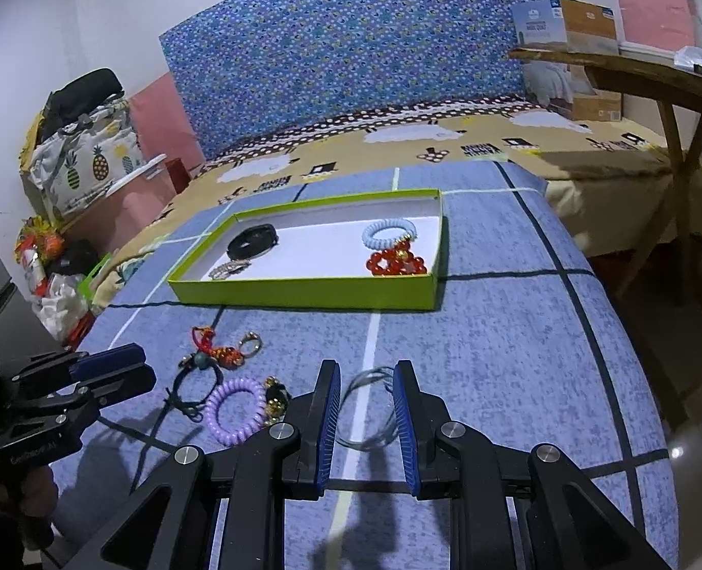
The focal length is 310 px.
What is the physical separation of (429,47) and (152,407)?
1556 millimetres

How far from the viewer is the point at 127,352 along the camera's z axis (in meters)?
0.175

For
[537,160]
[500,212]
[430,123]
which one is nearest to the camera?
[500,212]

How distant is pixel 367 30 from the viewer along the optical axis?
41.86 inches

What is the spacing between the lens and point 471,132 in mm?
852

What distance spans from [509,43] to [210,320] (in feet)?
5.316

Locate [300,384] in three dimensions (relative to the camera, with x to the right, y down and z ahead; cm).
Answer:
(-3.5, 6.7, 20.5)

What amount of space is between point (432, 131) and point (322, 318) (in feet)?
3.007

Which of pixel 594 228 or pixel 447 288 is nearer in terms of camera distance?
pixel 447 288

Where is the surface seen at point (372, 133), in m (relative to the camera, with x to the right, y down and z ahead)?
(0.074, -0.553, 1.050)

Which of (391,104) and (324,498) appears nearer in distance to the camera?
(324,498)

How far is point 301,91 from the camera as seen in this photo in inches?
50.12

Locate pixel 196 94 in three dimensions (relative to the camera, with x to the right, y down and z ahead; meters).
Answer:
(-0.812, -0.991, 1.265)

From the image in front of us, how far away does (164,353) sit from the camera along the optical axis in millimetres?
264

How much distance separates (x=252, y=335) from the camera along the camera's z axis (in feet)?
0.827

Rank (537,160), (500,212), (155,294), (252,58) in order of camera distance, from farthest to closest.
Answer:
(252,58) > (537,160) > (155,294) > (500,212)

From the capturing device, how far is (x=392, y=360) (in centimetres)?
20.3

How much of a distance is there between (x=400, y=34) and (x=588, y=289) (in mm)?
1418

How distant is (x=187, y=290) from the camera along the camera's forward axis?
0.985 feet

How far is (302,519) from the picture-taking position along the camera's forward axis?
0.130m

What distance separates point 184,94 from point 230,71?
289 millimetres

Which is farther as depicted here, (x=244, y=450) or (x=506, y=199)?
(x=506, y=199)

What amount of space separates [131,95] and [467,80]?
5.905ft
